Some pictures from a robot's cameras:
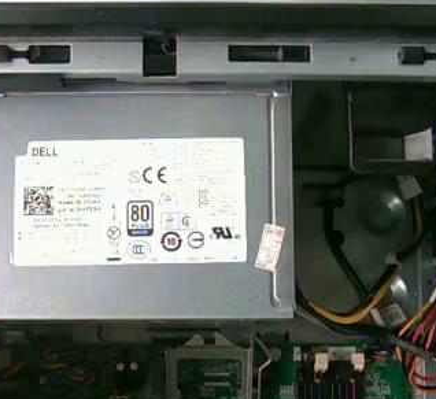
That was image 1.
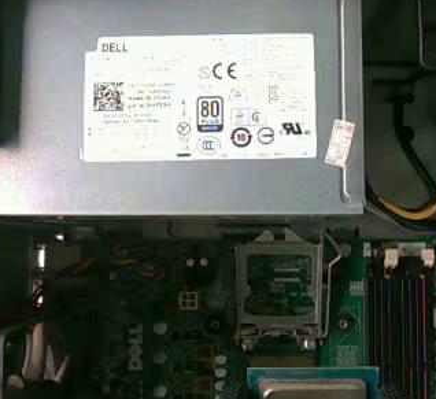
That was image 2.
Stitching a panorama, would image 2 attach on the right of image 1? No.
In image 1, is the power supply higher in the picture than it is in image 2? No.
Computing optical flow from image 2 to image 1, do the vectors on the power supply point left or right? Left.
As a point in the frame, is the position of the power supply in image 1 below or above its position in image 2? Below.
